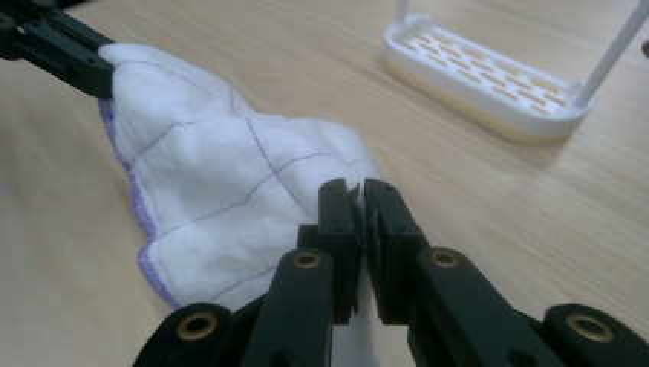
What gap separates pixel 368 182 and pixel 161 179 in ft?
0.351

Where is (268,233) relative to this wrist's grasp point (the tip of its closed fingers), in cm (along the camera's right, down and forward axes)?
(-3.2, 1.4, 2.6)

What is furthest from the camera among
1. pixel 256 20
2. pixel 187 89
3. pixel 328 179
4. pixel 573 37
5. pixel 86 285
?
pixel 256 20

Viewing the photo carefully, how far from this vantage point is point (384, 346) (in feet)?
0.537

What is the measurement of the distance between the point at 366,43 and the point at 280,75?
0.301 ft

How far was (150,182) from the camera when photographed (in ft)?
0.538

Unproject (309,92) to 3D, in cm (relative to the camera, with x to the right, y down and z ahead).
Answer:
(-1.2, -7.8, 28.5)

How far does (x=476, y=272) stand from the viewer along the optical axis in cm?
6.5

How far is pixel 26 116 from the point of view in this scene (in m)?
0.290

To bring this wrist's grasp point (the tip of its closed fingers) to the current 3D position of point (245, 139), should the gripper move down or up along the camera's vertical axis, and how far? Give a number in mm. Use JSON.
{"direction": "up", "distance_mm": 26}

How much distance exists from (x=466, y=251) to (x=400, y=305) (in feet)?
0.427

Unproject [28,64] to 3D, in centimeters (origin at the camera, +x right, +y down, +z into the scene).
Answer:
(-30.3, -12.2, 34.0)

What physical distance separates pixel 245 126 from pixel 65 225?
0.528 ft

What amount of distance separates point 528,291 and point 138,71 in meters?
0.231

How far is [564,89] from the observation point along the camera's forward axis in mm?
244

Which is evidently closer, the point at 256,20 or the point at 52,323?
the point at 52,323

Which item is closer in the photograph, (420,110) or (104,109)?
(104,109)

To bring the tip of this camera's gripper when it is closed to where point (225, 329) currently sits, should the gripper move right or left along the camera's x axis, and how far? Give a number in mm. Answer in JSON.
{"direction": "left", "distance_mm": 25}

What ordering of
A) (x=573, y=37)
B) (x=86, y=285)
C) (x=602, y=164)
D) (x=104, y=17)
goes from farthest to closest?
(x=104, y=17), (x=573, y=37), (x=602, y=164), (x=86, y=285)

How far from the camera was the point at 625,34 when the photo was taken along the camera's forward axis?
0.179 metres

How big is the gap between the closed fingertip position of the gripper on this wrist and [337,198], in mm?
19

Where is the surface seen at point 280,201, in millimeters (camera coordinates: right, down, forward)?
(-18, 7, 138)

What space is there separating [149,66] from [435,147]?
186 mm

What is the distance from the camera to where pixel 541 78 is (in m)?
0.254

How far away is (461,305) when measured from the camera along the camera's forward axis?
5.6 centimetres

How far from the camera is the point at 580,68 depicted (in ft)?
0.917

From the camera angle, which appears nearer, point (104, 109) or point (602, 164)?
point (104, 109)
